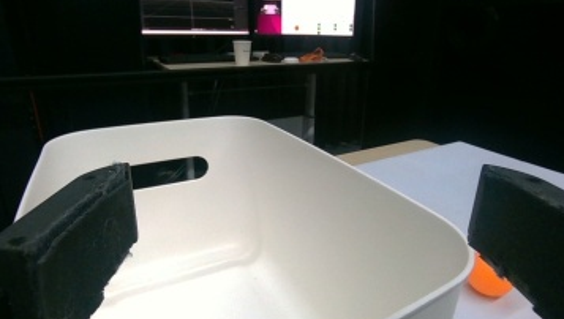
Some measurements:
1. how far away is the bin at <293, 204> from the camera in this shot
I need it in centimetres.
29.7 centimetres
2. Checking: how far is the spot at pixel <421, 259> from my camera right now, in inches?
7.1 inches
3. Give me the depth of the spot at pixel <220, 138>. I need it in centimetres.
34.1 centimetres
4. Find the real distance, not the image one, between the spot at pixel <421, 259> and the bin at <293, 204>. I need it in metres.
0.132 metres
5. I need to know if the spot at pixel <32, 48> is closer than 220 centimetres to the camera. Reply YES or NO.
YES
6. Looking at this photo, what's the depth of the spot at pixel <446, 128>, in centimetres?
140.4 centimetres
